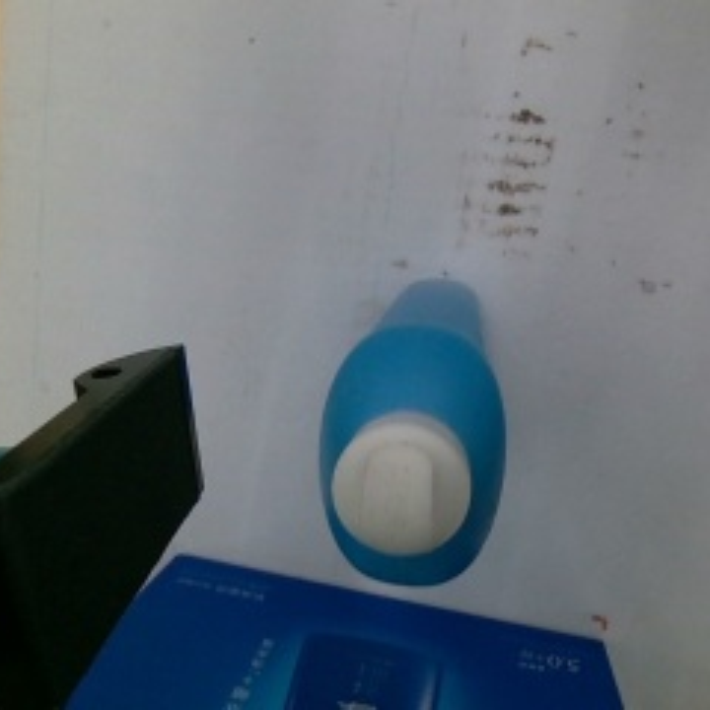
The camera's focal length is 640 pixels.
### how wide would u say the white cap at [403, 468] is
A rough figure will do. Say it as you would aloud.
three centimetres

### How far does the camera sit from the white cap at [403, 468]? A rough figure will do. Say it as you would aloud.
fourteen centimetres

